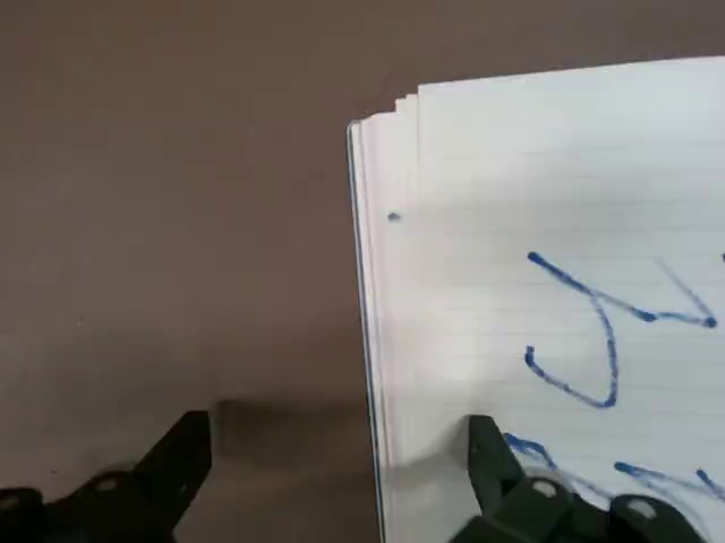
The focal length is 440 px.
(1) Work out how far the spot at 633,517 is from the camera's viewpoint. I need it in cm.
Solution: About 8.6 centimeters
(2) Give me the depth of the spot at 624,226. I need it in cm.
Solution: About 13.3 centimeters
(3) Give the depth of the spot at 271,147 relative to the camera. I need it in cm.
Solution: About 14.7 centimeters
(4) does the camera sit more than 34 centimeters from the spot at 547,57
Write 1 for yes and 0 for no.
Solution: 0
